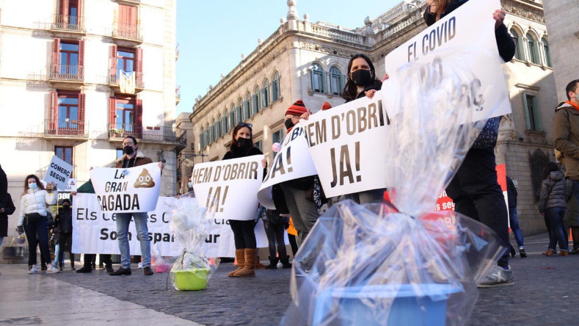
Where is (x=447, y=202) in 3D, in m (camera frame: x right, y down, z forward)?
(3.13, 0.79, 9.79)

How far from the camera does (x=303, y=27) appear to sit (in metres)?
30.5

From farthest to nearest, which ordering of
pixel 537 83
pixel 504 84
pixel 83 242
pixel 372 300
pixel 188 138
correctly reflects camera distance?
pixel 188 138
pixel 537 83
pixel 83 242
pixel 504 84
pixel 372 300

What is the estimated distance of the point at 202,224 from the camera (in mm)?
4715

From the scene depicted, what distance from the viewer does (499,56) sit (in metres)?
3.13

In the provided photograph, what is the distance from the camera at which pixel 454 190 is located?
3.57m

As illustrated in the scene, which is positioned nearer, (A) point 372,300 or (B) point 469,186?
(A) point 372,300

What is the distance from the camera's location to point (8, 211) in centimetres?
836

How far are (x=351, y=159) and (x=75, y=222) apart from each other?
27.4 ft

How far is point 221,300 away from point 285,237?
7088 millimetres

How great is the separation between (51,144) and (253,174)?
25094 millimetres

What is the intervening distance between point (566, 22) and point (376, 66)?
13343 mm

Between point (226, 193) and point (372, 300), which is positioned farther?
point (226, 193)

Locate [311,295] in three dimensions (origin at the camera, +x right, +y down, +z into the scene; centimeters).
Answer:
(7, 40, 148)

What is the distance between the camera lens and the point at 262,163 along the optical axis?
5668mm

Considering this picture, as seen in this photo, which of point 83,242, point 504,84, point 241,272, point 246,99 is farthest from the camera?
point 246,99

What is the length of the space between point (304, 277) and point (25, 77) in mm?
30245

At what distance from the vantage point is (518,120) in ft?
82.8

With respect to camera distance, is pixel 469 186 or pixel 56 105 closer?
pixel 469 186

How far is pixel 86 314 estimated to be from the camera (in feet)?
9.50

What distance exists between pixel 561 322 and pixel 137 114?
29.3m

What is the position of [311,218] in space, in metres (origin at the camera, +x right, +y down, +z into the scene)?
(0.21, 0.51, 4.59)

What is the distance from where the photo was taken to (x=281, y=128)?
102 feet
